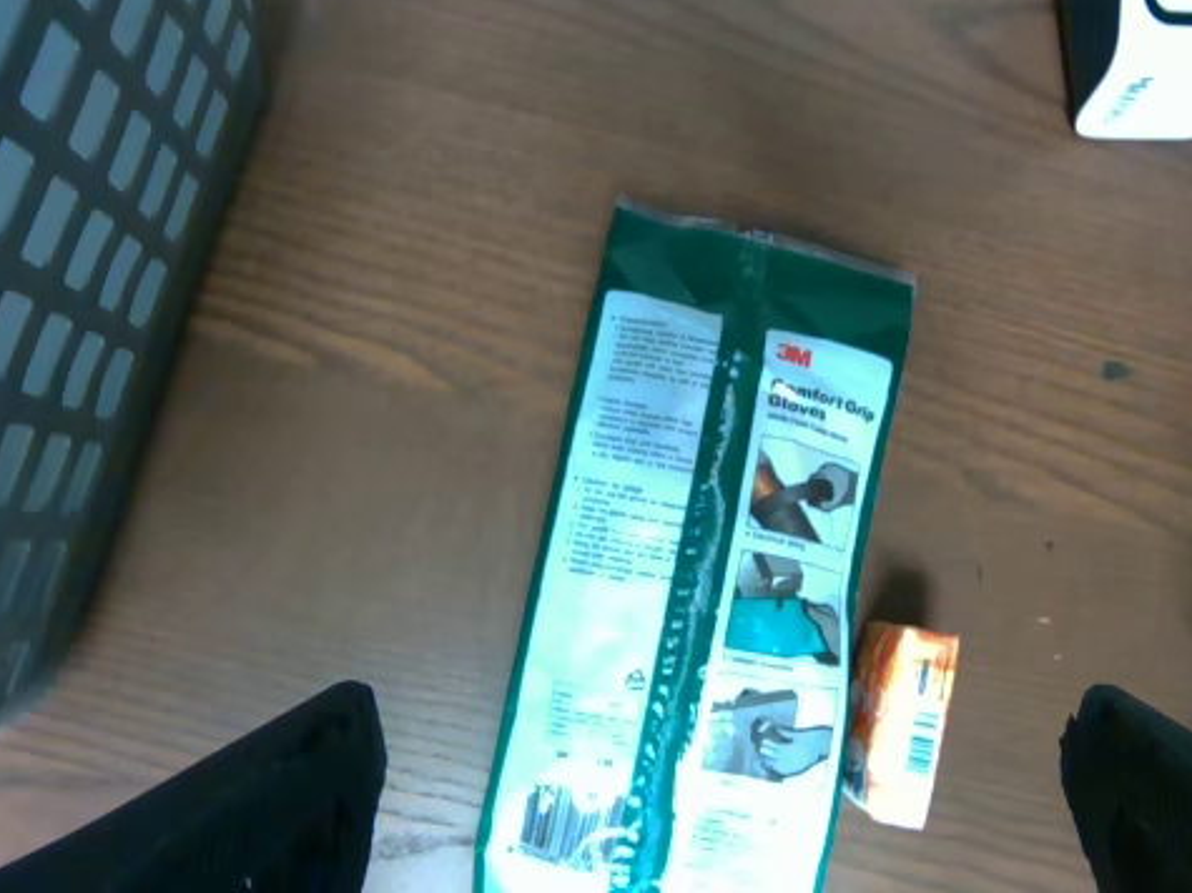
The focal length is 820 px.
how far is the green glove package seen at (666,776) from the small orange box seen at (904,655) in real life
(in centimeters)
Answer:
Somewhere around 10.4cm.
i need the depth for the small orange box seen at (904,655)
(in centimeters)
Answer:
Roughly 32.2cm.
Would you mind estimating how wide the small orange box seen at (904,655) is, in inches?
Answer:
1.4in
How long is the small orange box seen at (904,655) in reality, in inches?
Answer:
That's around 2.9in.
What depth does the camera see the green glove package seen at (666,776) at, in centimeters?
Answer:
The camera is 31.0cm from the green glove package seen at (666,776).
